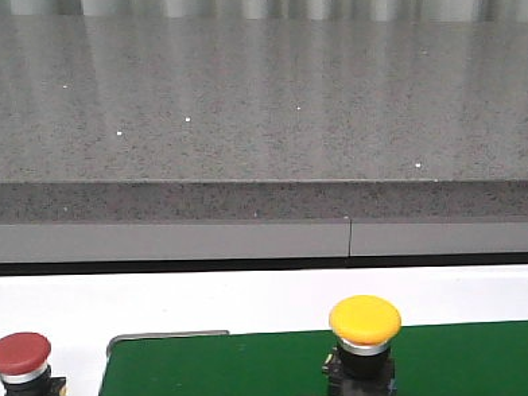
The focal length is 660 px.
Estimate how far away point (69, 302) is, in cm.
59.3
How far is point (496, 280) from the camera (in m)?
0.634
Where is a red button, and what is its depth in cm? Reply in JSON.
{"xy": [19, 353], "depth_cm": 42.2}
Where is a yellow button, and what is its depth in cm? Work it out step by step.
Position in the image: (364, 319)
Edges: (329, 320), (400, 320)
Size in the image = 400 - 329 = 71 px
Physical size ≈ 3.8 cm
Depth = focal length × physical size / size in the image = 660 × 3.8 / 71 = 35.3 cm
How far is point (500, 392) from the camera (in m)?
0.407
